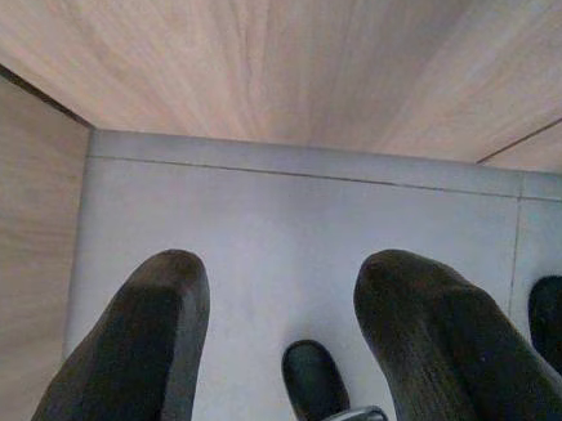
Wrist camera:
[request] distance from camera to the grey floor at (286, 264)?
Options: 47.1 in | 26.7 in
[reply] 26.7 in
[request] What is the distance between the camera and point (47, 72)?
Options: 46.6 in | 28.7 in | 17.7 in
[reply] 17.7 in
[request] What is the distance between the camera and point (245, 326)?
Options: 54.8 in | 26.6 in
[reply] 26.6 in
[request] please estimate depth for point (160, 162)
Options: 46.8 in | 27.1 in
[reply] 27.1 in
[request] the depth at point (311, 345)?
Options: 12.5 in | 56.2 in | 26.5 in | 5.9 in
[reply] 26.5 in
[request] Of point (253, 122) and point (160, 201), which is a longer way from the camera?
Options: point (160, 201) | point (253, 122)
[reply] point (160, 201)
